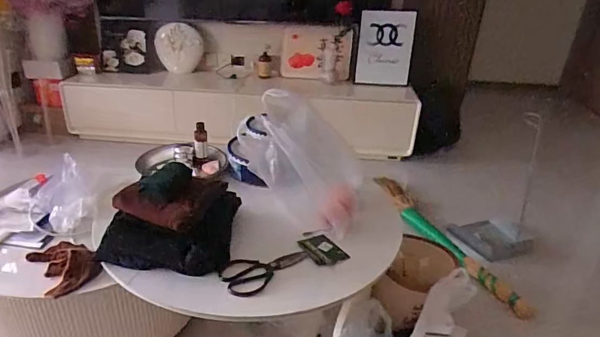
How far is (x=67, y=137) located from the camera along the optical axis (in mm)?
2492

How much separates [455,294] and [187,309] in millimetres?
734

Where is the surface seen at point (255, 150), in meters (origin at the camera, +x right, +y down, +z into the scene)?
(-0.124, -0.049, 1.170)

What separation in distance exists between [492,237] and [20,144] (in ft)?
7.79

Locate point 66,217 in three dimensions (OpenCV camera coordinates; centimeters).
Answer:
(-61.8, 12.9, 108.2)

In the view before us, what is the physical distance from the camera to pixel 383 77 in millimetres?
2609

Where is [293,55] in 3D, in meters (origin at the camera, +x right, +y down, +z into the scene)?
(-0.045, -0.670, 2.576)

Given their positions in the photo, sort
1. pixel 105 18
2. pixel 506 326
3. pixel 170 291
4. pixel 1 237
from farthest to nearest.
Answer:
pixel 105 18
pixel 506 326
pixel 1 237
pixel 170 291

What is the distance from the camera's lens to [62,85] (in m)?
2.31

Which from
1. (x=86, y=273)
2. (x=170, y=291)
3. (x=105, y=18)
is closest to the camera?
(x=170, y=291)

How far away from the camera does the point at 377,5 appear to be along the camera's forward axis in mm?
2422

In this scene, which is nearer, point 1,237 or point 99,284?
point 99,284

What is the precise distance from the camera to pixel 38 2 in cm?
209.3

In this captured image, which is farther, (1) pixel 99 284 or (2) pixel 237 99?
(2) pixel 237 99

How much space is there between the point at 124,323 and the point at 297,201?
542mm

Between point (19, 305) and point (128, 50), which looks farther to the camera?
point (128, 50)

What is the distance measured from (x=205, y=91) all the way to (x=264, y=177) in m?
1.29

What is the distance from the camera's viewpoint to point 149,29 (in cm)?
234.1

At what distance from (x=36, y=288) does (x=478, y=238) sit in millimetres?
1556

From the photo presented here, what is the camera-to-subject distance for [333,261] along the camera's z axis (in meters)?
0.97

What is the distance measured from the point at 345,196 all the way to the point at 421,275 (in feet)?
1.24

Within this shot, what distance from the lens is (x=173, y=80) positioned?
242.4 centimetres

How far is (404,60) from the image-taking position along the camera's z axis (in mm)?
2596
